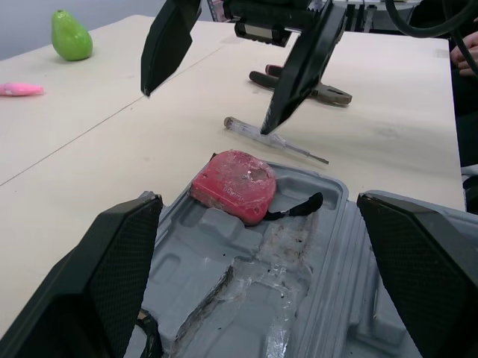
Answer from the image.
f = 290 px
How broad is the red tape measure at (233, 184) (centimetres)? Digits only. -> 6.1
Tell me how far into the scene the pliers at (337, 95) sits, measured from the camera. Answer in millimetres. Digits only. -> 363
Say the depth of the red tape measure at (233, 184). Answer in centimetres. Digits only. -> 23.3
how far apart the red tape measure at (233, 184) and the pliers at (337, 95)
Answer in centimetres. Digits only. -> 21.4
